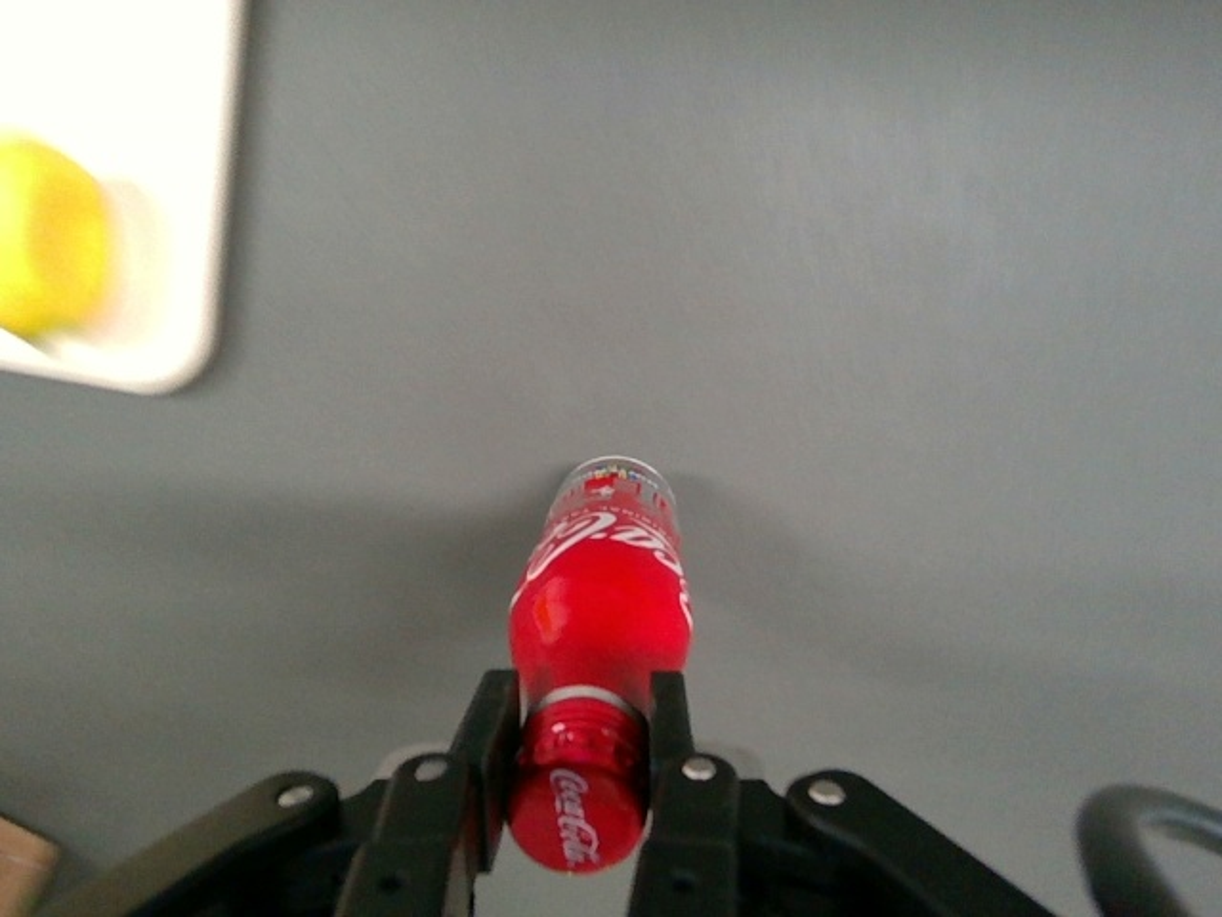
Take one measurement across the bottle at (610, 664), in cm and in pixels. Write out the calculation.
Real size ≈ 3.9 cm
Edge pixels: (514, 664), (682, 665)
Size in the image = √((682 − 514)² + (665 − 664)²) = 168 px
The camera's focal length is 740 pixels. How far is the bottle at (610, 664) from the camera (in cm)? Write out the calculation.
Distance = focal length × real size ÷ size in the image = 740 × 3.9 ÷ 168 = 17.2 cm
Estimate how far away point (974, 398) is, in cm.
34.7
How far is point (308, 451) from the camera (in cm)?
35.4
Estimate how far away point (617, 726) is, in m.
0.132
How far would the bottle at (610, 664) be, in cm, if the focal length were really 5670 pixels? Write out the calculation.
Distance = focal length × real size ÷ size in the image = 5670 × 3.9 ÷ 168 = 131.6 cm
